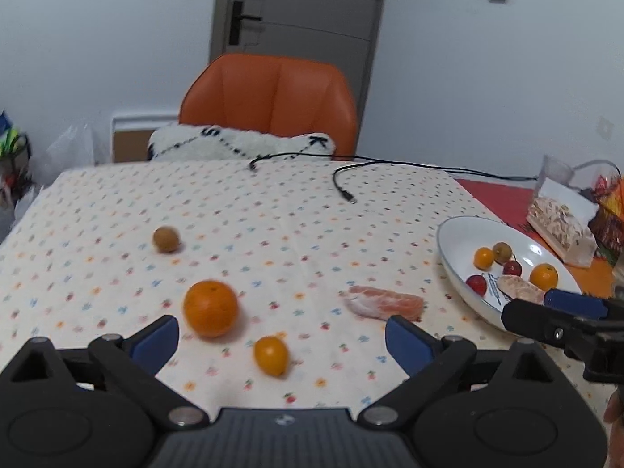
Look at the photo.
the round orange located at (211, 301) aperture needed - 3.9 cm
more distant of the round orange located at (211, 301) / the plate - the plate
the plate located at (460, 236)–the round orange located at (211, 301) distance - 29.9 cm
